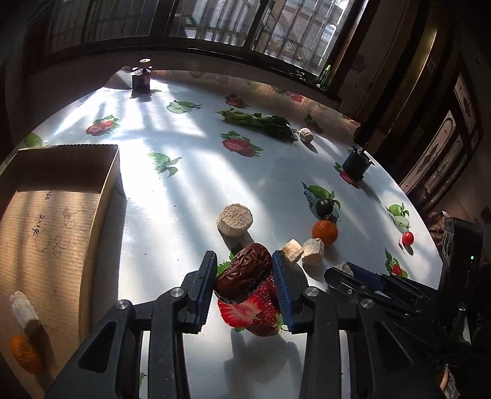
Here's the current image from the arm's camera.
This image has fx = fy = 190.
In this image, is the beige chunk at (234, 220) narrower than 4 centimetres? Yes.
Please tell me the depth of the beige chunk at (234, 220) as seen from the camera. Around 0.177 metres.
